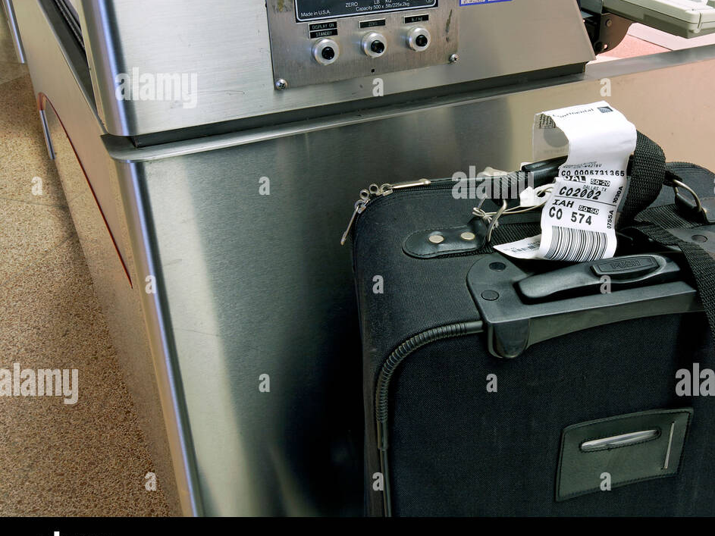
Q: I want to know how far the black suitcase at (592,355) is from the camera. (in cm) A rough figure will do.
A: 91
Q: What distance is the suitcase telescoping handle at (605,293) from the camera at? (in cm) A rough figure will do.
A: 89
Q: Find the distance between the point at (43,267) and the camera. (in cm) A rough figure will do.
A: 181
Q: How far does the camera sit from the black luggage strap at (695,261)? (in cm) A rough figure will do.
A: 90
